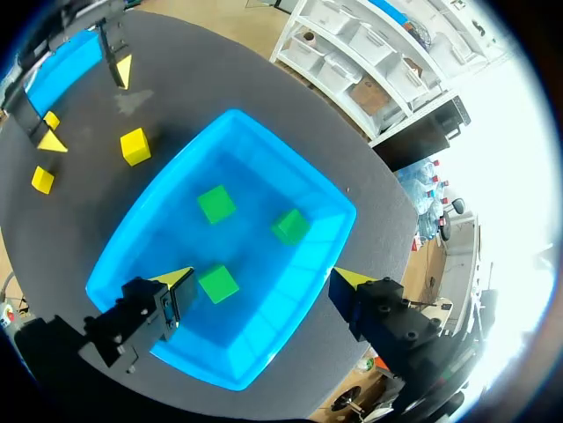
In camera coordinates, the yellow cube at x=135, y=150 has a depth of 6.4 inches.
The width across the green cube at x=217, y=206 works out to 1.1 inches.
